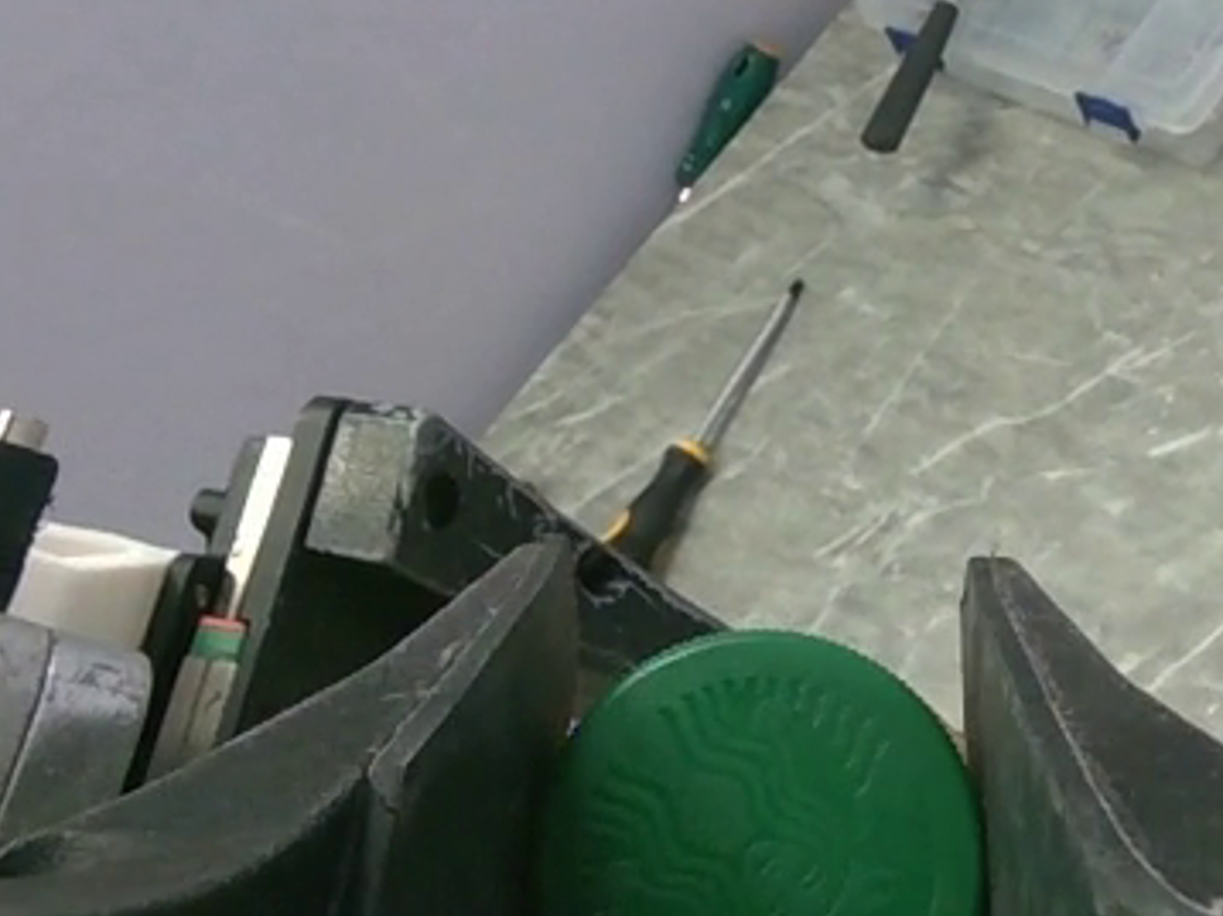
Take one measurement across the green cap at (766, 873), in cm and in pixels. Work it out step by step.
Real size ≈ 3.5 cm
Endpoints: (541, 873), (978, 873)
Size in the image = 978 - 541 = 437 px
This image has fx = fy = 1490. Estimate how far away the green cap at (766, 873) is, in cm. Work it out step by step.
Depth = focal length * real size / size in the image = 1490 * 3.5 / 437 = 11.9 cm
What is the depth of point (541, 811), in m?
0.128
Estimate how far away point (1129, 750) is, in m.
0.092
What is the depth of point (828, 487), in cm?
66.2
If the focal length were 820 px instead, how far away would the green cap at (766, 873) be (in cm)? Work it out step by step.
Depth = focal length * real size / size in the image = 820 * 3.5 / 437 = 6.6 cm
